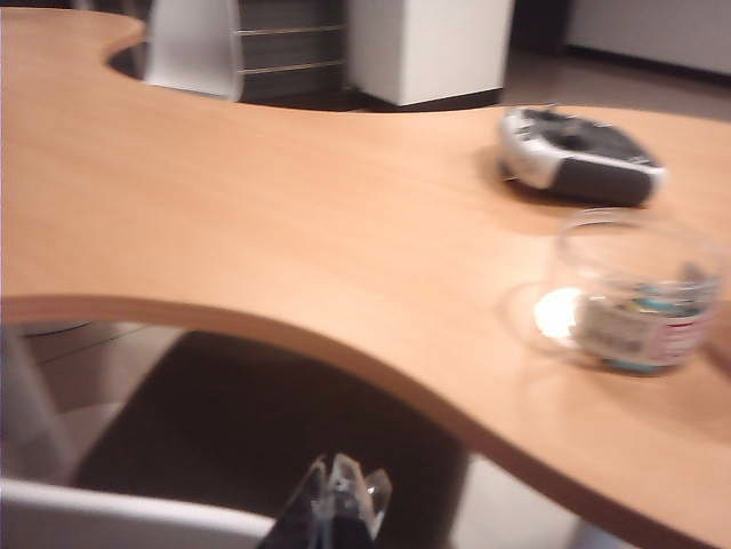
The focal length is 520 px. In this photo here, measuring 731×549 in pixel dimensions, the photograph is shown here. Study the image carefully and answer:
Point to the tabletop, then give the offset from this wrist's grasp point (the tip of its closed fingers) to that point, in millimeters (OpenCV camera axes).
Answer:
[286, 217], offset (-74, -92, 390)

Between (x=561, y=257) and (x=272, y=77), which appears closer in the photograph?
(x=561, y=257)

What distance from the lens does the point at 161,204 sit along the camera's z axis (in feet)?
1.64

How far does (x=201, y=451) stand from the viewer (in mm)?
608

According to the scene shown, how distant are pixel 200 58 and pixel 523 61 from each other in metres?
4.08

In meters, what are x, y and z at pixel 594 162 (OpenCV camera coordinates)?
(0.211, -0.109, 0.501)

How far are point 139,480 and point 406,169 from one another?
0.46 metres

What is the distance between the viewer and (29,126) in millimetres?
678

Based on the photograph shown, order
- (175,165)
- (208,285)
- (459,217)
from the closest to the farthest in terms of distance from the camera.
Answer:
(208,285) → (459,217) → (175,165)

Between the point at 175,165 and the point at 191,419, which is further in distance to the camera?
the point at 191,419

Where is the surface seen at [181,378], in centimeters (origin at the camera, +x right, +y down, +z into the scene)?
(-26.2, 13.8, 70.3)

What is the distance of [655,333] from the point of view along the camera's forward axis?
0.30 meters

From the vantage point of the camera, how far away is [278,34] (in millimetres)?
3319

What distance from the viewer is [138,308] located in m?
0.38

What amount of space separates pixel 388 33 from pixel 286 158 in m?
3.09

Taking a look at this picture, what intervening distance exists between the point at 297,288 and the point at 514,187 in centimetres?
29.4

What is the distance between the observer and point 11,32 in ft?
4.17

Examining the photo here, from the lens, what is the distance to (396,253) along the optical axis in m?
0.44
